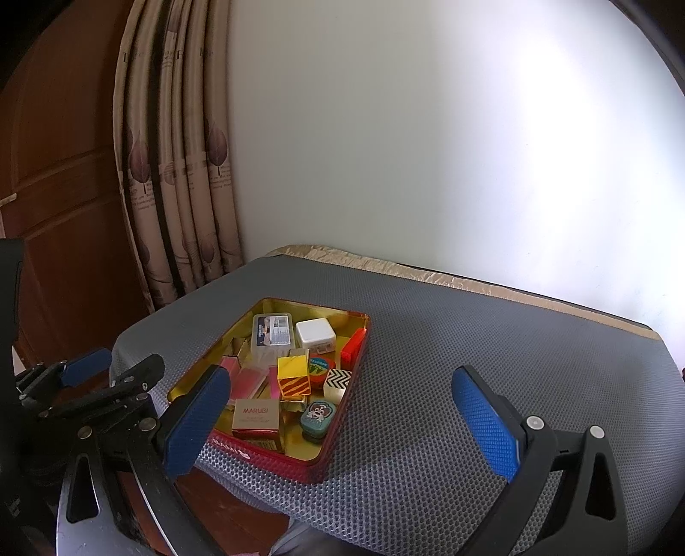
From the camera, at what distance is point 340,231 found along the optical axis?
74.9 centimetres

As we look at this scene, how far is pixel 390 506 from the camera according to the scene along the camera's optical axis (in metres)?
0.190

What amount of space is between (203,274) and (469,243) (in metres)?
0.859

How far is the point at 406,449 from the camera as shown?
24.4cm

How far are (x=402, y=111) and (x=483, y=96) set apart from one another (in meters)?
0.195

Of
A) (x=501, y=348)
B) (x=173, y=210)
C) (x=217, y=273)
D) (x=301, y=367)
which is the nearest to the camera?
(x=301, y=367)

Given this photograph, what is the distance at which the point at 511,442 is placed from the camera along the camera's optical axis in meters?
0.062

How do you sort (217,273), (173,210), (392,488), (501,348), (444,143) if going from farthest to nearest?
(217,273)
(173,210)
(444,143)
(501,348)
(392,488)

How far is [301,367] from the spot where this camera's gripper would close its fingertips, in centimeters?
17.4

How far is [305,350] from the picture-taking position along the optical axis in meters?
0.332

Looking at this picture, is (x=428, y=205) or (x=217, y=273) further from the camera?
(x=217, y=273)

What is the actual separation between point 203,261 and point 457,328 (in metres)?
0.828

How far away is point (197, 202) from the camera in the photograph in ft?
2.453

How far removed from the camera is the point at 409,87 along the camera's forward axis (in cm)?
46.0

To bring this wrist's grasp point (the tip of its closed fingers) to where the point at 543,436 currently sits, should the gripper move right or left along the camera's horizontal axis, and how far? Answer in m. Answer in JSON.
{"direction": "right", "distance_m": 0.063}

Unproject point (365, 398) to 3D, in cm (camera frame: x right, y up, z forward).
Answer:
(2.6, -12.9, 29.8)

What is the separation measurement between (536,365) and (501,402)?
360 mm

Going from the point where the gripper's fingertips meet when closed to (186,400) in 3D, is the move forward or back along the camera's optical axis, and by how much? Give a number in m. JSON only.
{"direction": "back", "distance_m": 0.053}

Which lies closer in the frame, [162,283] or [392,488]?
[392,488]

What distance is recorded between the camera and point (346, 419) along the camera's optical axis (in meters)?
0.270

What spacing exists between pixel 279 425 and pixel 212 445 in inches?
3.17

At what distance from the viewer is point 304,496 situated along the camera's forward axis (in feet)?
0.629

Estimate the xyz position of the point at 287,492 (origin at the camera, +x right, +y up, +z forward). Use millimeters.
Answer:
(-53, -191, 194)

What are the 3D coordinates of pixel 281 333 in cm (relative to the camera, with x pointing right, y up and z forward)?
(-8.7, -6.1, 36.3)

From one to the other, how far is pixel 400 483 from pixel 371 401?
0.108 m

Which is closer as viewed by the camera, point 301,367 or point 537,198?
point 301,367

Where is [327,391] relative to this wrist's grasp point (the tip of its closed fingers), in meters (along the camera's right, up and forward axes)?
(-0.019, -0.079, 0.160)
